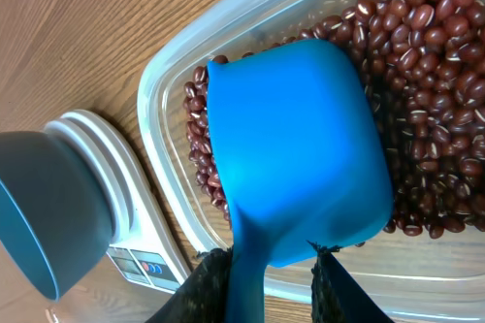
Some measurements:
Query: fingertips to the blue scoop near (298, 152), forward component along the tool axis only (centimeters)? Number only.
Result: 1.1
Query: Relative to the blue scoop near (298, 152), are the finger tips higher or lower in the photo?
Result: lower
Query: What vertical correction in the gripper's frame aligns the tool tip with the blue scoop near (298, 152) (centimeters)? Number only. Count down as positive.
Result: -3.3
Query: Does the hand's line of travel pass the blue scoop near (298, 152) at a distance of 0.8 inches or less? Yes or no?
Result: no
